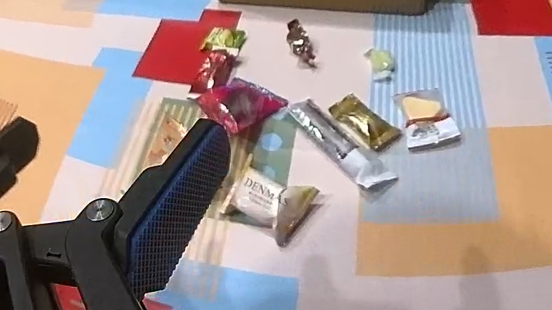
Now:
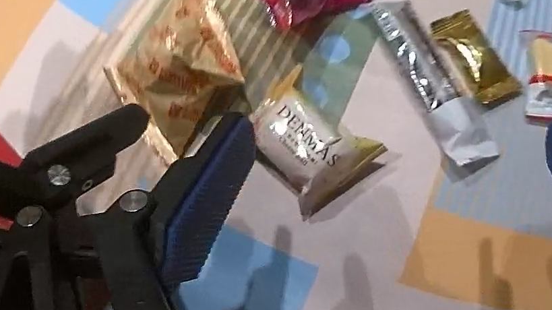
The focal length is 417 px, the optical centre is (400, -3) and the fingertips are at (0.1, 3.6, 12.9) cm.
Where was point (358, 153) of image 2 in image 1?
[300, 195]
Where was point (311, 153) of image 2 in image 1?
[270, 201]
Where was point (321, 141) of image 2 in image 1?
[275, 193]
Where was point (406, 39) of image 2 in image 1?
[313, 122]
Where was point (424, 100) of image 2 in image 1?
[335, 156]
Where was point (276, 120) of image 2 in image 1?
[244, 188]
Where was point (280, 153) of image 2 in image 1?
[252, 207]
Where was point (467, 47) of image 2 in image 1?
[356, 117]
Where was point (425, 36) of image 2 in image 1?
[326, 117]
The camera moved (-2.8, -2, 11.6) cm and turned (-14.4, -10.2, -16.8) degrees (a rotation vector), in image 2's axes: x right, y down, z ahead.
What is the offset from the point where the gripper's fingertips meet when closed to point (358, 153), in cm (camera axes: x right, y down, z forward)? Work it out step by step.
Match in image 1: (300, 195)
Lens distortion: too large to triangulate
Depth ≈ 17.4 cm
Right of the camera ≈ -1.8 cm
Down from the camera ≈ 6.8 cm
Offset = (right, down, depth) - fingertips = (-1.8, 6.8, 17.4) - (0.1, 3.6, 12.9) = (-1.9, 3.2, 4.5) cm
Would the fingertips close on that exact spot? no
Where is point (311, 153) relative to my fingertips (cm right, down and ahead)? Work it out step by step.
Match in image 1: (270, 201)
Lens distortion: too large to triangulate
Depth ≈ 16.5 cm
Right of the camera ≈ -3.8 cm
Down from the camera ≈ 6.6 cm
Offset = (right, down, depth) - fingertips = (-3.8, 6.6, 16.5) - (0.1, 3.6, 12.9) = (-3.9, 3.0, 3.6) cm
Would the fingertips close on that exact spot? no
